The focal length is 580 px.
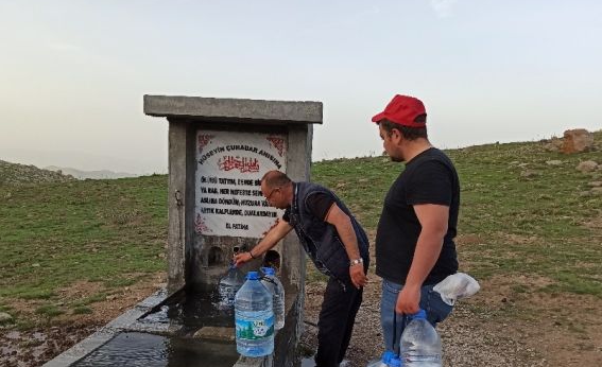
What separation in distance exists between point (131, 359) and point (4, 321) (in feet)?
11.5

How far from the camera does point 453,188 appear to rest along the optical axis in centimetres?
342

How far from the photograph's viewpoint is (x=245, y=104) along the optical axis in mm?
5690

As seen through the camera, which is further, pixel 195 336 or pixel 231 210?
pixel 231 210

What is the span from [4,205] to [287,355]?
46.7 ft

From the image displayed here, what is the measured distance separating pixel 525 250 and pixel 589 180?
23.5 feet

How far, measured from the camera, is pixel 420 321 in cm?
339

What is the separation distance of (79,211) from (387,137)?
14079mm

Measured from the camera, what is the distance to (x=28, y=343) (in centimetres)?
636

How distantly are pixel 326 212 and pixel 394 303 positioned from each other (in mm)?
1147

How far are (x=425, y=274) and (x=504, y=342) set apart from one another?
4.05 meters

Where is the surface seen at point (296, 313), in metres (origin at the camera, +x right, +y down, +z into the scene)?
(-0.04, 1.33, 5.85)

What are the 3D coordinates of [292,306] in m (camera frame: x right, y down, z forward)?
(-0.08, 1.21, 5.65)

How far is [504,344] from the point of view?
21.8 ft

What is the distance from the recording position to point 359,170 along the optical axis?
20.8 meters

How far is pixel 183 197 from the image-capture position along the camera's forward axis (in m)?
6.33

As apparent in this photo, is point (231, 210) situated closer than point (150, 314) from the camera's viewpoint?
No

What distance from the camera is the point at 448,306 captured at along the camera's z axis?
3589mm

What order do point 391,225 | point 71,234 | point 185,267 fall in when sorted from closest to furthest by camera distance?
point 391,225 → point 185,267 → point 71,234

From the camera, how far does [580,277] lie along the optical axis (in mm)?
9094

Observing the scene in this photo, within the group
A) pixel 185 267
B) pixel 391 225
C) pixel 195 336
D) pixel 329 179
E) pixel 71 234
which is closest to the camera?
pixel 391 225

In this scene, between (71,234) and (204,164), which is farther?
(71,234)

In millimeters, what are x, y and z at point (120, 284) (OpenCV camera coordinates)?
(-2857, 1604, 8943)
